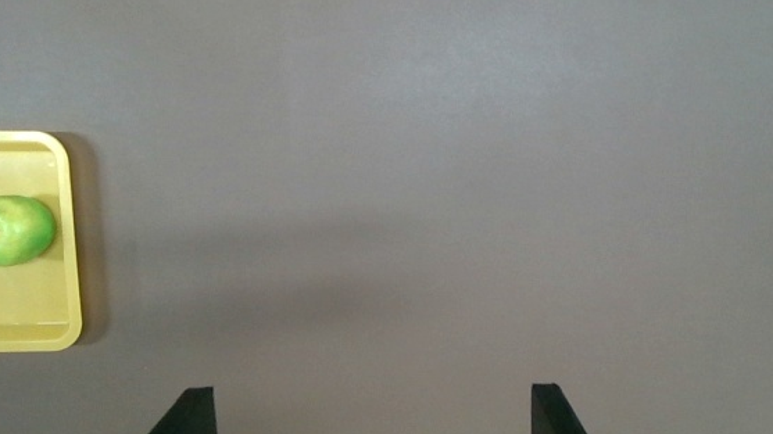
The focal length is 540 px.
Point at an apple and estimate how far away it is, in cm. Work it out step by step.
Position in the image: (7, 229)
Edges: (9, 196), (9, 265)
Span in pixels = 265 - 196 = 69 px
Actual span: about 7.7 cm
Distance from the camera = focal length * actual span / span in pixels = 540 * 7.7 / 69 = 60.3 cm
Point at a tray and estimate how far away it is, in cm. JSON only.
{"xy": [20, 308], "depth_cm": 66.2}
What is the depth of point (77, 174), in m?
0.645
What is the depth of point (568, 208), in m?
0.661
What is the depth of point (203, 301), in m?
0.668
